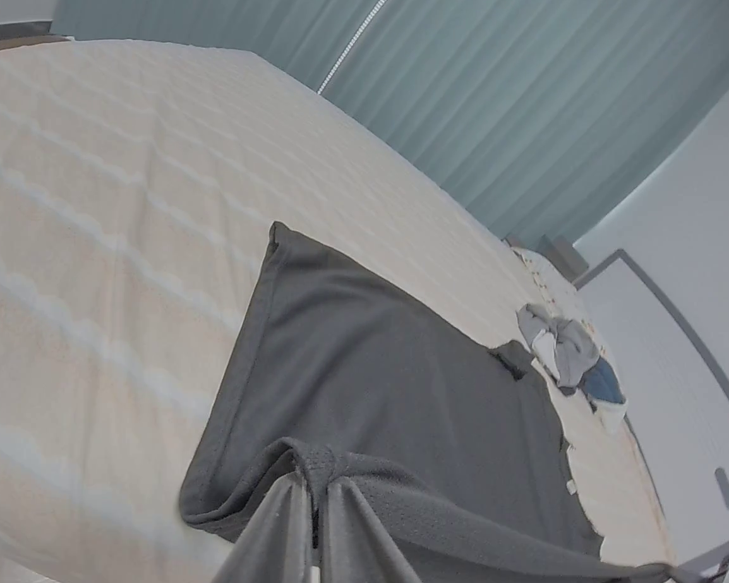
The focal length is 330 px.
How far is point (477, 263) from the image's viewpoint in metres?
0.893

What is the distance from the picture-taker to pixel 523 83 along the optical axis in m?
1.452

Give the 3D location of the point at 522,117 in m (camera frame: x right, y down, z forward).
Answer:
(0.844, -0.905, 1.559)

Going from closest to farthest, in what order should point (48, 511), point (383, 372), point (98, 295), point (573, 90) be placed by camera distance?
point (48, 511) → point (98, 295) → point (383, 372) → point (573, 90)

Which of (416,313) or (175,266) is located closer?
(175,266)

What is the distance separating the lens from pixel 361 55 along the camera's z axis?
141.2cm

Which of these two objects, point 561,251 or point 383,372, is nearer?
point 383,372

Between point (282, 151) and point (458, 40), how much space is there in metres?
1.415

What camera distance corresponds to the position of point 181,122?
1.250 feet

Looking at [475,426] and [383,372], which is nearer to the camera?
[383,372]

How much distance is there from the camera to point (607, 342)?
1.492 metres

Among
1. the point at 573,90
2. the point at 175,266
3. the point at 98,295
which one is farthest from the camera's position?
the point at 573,90

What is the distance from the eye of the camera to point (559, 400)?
2.209ft

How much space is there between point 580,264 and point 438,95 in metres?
1.219

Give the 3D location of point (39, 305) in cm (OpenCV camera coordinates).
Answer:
(-19.0, 0.5, 13.5)

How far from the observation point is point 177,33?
1303mm

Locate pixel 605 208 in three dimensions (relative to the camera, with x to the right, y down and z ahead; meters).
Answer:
(1.531, -0.529, 1.836)

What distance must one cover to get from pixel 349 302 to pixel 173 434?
0.731 ft

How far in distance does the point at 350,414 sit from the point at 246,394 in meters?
0.088

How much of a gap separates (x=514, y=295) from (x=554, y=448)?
1.836 feet

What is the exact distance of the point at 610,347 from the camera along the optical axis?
147.7 centimetres

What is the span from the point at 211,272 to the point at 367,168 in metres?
0.632

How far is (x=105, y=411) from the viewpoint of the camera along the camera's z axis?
0.439 feet
